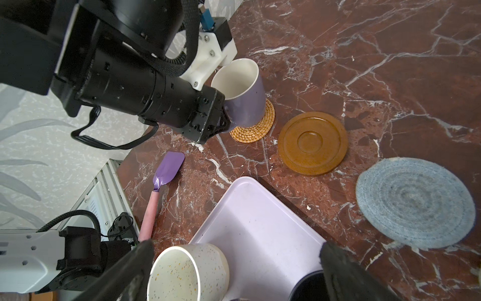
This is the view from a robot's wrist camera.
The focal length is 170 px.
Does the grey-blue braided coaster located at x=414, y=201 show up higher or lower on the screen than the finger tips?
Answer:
higher
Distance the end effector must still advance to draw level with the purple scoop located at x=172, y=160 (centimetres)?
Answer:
about 30.6 cm
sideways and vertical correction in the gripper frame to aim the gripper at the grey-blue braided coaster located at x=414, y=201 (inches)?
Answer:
right: 9.1 in, down: 2.4 in
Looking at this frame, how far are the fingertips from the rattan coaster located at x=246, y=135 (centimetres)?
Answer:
about 27.5 cm
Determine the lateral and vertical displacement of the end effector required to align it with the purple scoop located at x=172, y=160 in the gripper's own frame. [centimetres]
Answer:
left: 14.6 cm, down: 12.0 cm
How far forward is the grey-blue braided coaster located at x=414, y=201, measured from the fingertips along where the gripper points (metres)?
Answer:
about 0.100 m
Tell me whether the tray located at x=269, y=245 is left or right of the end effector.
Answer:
right
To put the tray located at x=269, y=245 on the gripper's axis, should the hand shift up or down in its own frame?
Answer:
down
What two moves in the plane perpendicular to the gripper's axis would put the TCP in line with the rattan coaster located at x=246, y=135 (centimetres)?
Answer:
right: 3.0 cm, down: 4.4 cm
